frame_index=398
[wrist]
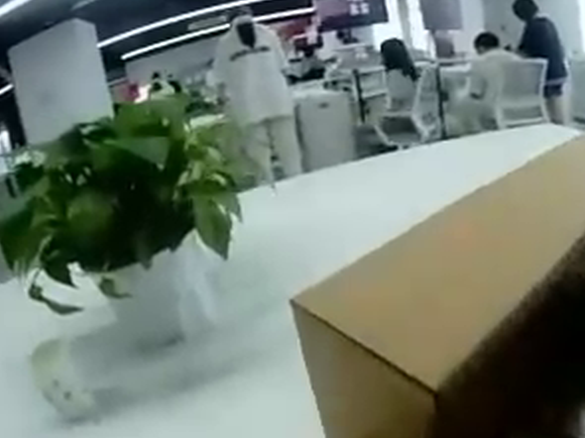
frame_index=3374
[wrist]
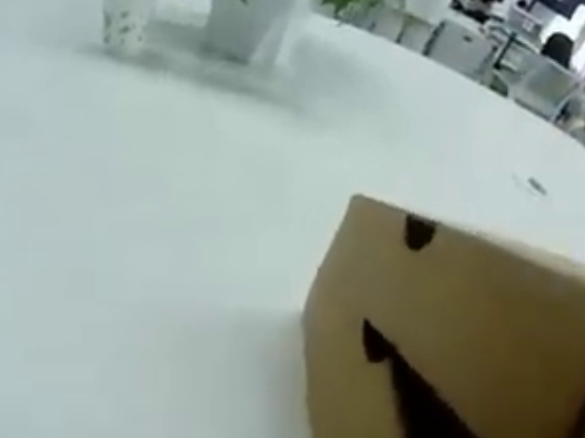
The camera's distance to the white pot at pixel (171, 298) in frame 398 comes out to 0.5 m.
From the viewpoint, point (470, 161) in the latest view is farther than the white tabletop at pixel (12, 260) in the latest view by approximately 0.3 m.
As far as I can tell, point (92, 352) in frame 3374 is 0.2 m from the camera.
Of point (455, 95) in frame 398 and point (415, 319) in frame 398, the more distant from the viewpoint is point (455, 95) in frame 398.
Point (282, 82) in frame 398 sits 2.7 m from the camera.
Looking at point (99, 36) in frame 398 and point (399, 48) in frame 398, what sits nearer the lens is point (399, 48) in frame 398.
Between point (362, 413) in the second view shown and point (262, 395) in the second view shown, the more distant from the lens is point (262, 395) in the second view shown.
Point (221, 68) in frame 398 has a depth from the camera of 2.6 m.
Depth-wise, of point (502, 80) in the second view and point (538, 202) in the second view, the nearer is point (538, 202) in the second view.
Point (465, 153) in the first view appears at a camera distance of 1.0 m.
